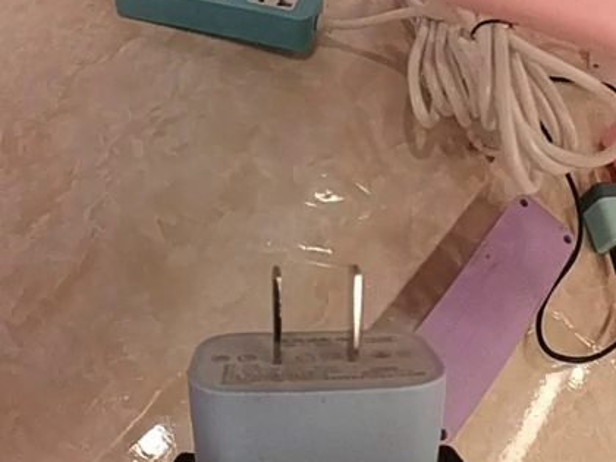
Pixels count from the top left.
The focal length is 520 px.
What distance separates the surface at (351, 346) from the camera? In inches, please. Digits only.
3.3
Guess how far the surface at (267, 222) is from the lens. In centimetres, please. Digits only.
30.9
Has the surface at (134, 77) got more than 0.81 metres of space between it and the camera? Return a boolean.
False
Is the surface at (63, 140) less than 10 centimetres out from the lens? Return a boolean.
False
